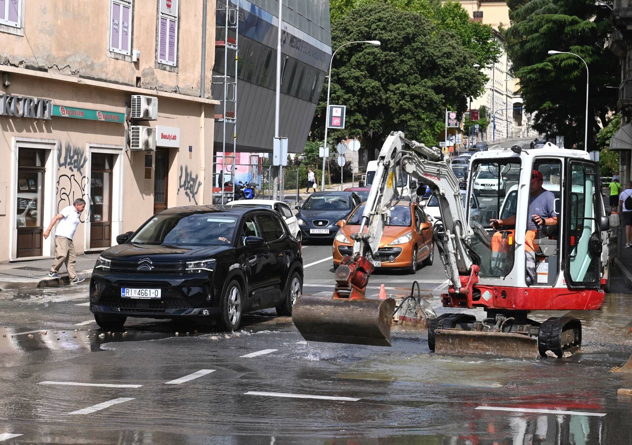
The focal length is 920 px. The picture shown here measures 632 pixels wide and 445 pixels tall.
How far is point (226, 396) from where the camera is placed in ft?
26.6

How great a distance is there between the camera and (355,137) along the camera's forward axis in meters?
67.9

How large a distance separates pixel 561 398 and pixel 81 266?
15.2 metres

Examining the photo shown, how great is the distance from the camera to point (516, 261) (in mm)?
10938

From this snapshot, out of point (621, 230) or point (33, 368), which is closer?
point (33, 368)

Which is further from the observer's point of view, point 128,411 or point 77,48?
point 77,48

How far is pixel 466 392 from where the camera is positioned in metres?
8.41

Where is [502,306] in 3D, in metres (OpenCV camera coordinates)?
(2.23, 1.00, 11.03)

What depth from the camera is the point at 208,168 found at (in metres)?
29.8

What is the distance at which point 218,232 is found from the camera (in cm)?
1300

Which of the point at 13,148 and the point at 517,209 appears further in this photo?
the point at 13,148

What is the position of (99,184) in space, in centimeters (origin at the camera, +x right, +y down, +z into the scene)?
(-584, -103, 2495)

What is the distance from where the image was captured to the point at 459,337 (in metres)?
10.3

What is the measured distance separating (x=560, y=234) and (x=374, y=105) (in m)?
55.5

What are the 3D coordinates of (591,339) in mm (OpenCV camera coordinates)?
(3649, 1546, 12250)

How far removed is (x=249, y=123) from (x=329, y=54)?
12783mm

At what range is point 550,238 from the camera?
1123 cm

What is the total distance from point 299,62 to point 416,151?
3936cm

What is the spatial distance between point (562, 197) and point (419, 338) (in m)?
2.63

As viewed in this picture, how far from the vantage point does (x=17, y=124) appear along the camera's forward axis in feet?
70.3

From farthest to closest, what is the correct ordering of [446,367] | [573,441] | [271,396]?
[446,367], [271,396], [573,441]

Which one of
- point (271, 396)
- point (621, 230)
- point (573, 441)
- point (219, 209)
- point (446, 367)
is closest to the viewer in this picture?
point (573, 441)

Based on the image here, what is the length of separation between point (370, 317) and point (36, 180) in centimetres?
1597
